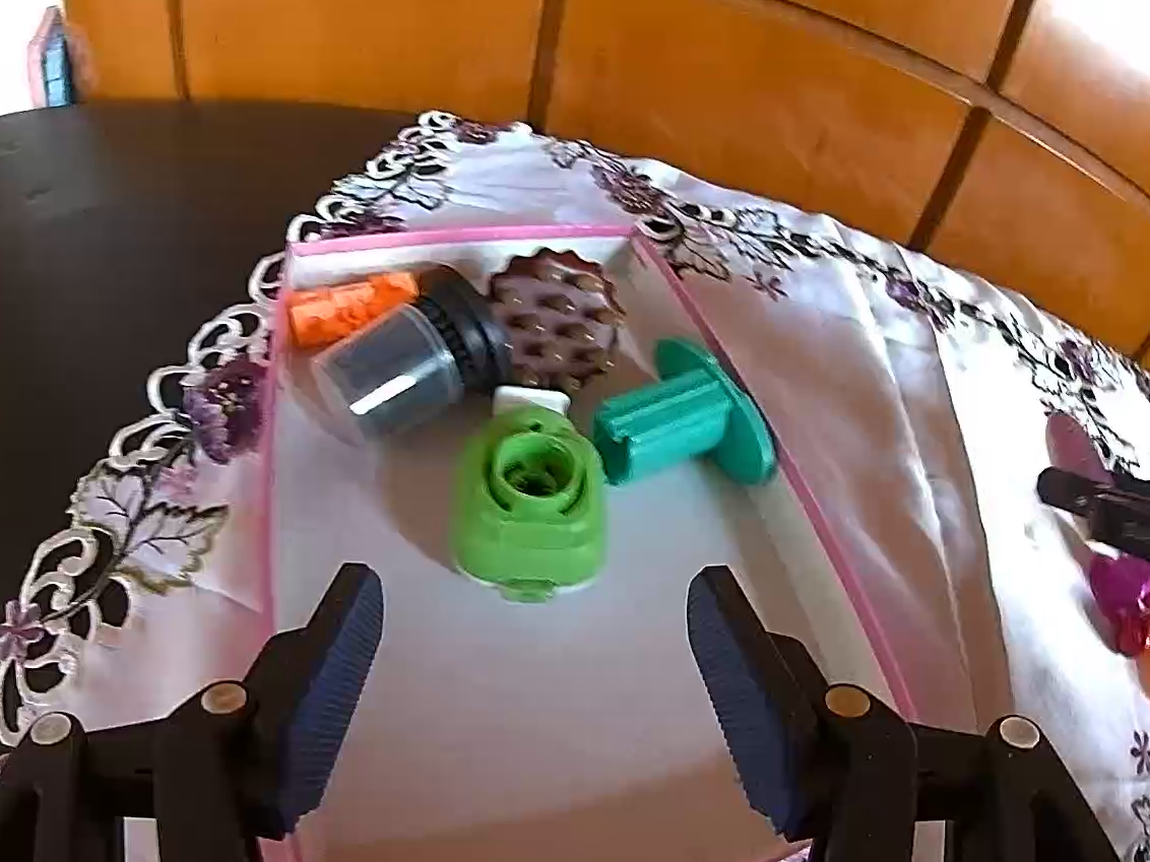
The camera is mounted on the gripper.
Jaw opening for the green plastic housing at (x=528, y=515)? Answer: roughly 1.8in
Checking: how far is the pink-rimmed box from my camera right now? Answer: About 6.5in from the camera.
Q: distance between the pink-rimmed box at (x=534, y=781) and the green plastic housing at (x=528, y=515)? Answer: It comes to 3.3in.
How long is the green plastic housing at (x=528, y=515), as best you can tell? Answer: Probably 2.6in.
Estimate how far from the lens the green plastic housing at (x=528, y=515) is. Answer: That's 7.4in.
